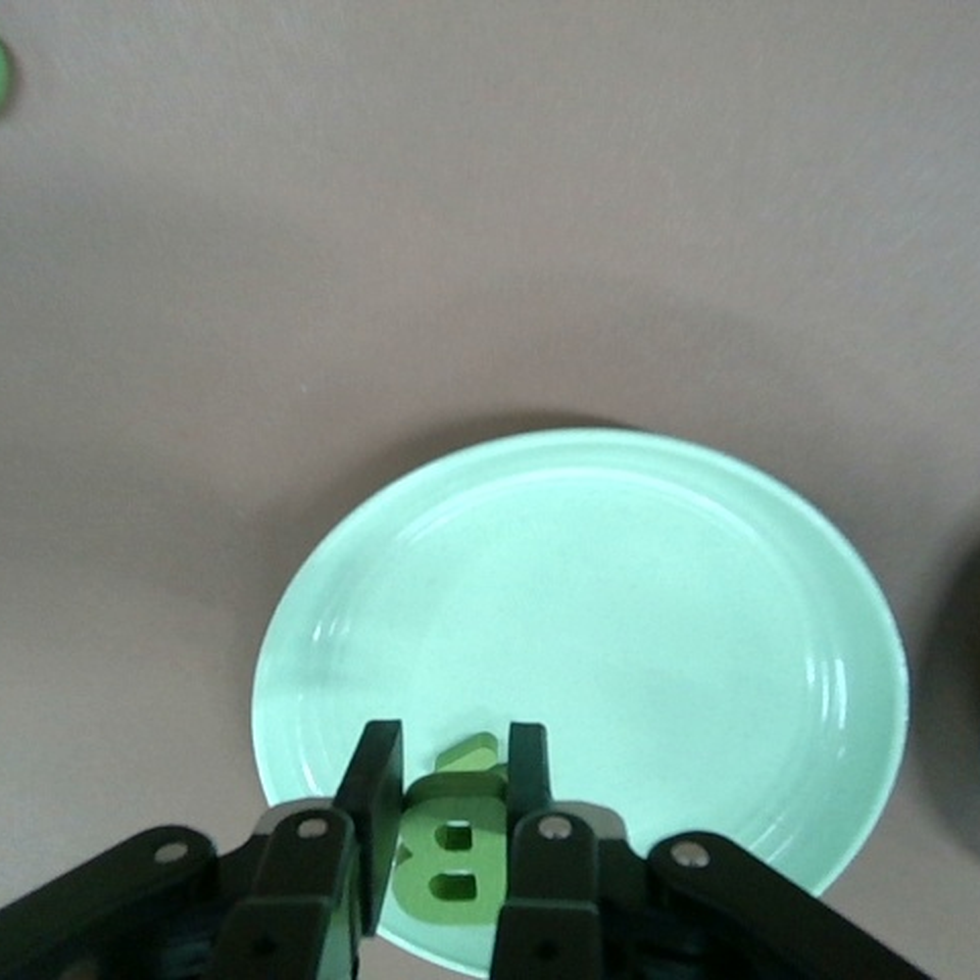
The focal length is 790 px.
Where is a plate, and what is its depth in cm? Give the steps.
Pixel: (625, 591)
Edges: (289, 589), (905, 693)
Size in pixels = √((905 - 289)² + (693 - 589)²) = 625 px
Actual size ≈ 18.2 cm
Distance from the camera = focal length × actual size / size in pixels = 790 × 18.2 / 625 = 23.0 cm
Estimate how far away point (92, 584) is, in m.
0.255
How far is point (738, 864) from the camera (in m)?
0.108
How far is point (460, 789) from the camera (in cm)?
14.6
